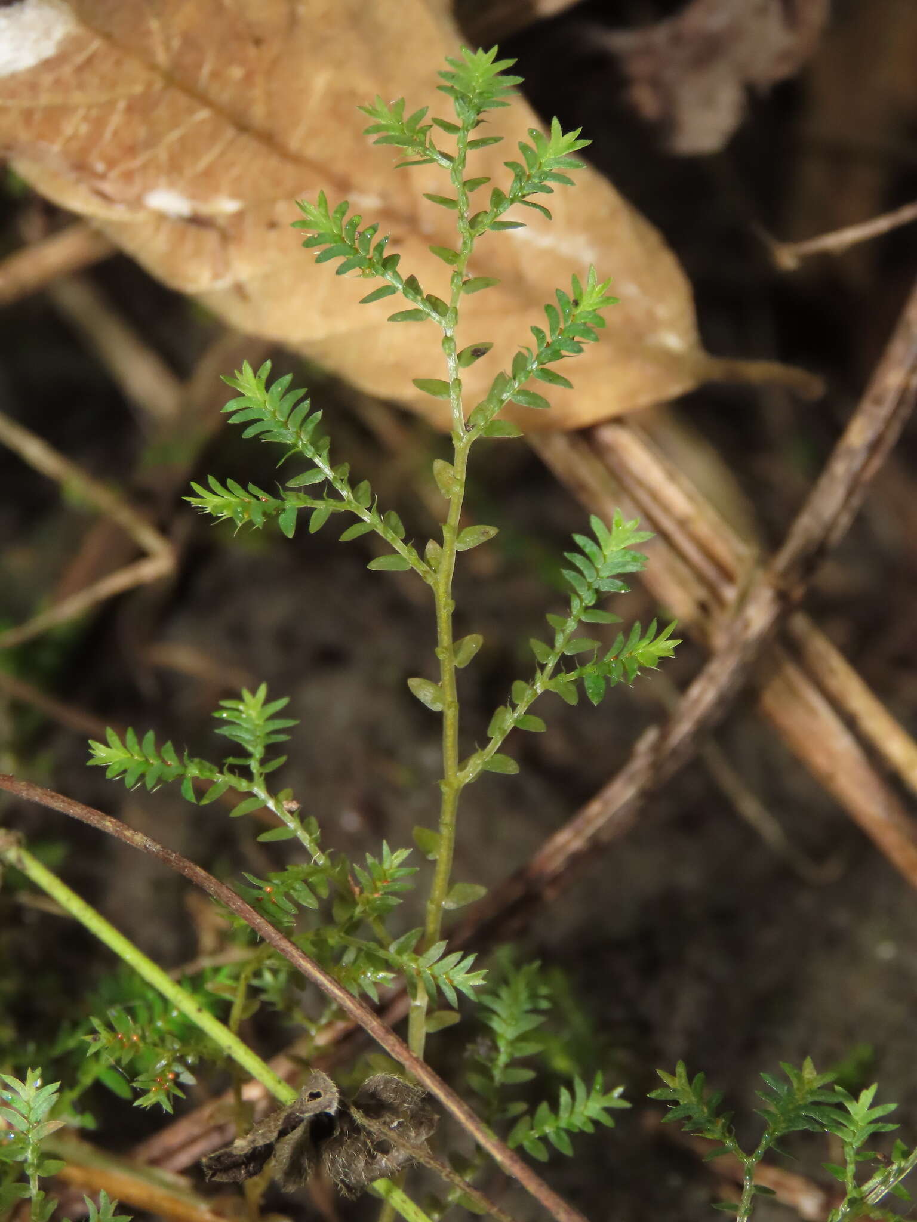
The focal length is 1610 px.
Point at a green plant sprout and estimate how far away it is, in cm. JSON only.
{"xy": [476, 422], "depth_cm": 10.1}
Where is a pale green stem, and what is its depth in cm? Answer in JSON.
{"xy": [444, 601], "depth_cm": 10.1}
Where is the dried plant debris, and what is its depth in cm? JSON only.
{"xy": [334, 1136], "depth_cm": 10.1}
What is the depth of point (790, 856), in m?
0.14
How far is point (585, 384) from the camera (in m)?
0.13
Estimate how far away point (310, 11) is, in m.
0.13
